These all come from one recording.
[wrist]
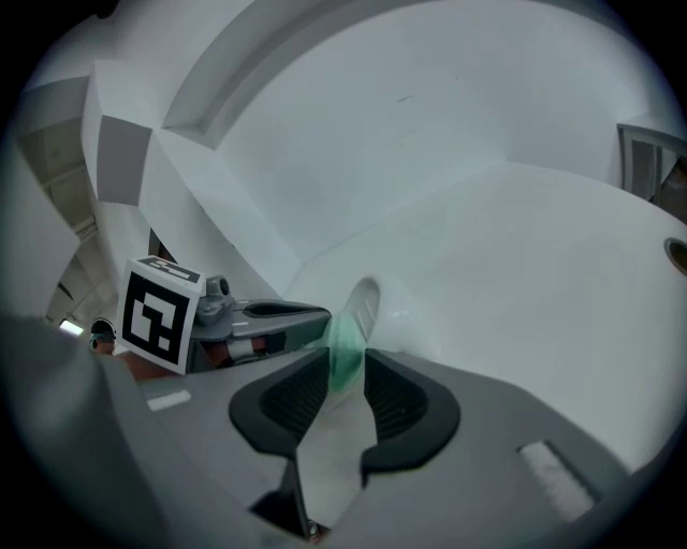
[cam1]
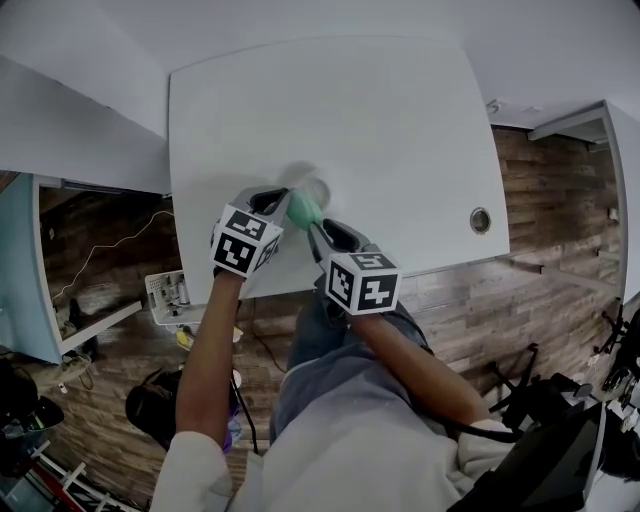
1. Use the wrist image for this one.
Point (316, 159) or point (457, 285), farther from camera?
point (316, 159)
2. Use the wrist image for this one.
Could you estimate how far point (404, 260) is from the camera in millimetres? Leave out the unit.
276
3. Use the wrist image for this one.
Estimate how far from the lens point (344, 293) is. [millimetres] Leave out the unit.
309
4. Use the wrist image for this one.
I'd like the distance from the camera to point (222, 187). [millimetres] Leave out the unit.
421
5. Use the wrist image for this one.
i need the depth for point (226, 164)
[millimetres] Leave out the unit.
449
